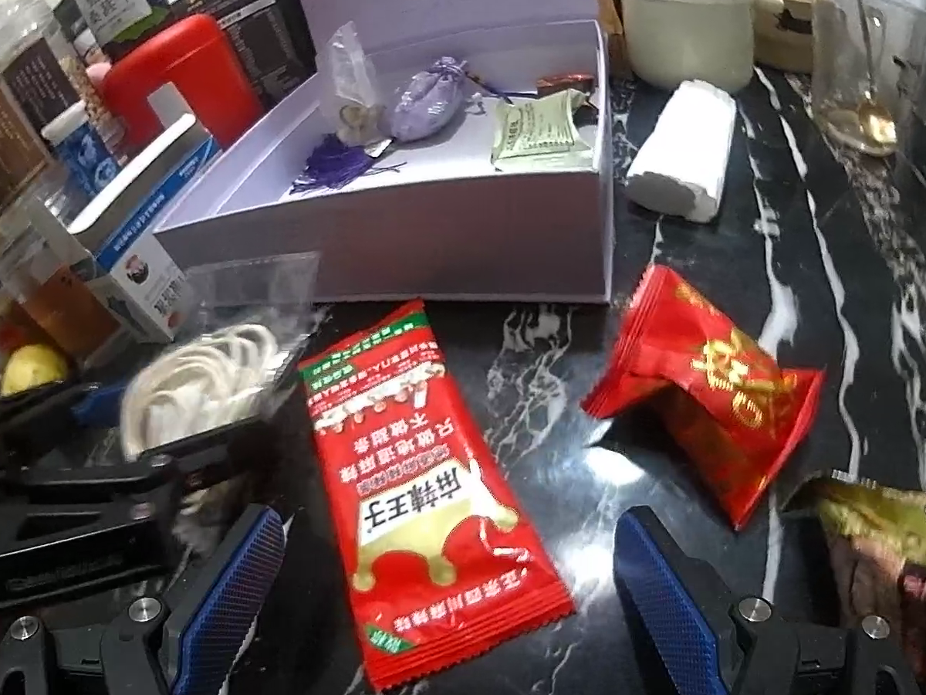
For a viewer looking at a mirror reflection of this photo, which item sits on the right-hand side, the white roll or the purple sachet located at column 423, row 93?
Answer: the purple sachet
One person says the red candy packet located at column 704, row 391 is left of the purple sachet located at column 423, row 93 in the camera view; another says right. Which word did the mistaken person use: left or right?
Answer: left
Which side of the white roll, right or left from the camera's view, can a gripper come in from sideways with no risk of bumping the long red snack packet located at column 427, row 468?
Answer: right
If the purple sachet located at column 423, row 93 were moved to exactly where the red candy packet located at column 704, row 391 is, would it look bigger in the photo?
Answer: yes
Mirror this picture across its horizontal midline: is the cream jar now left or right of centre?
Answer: right
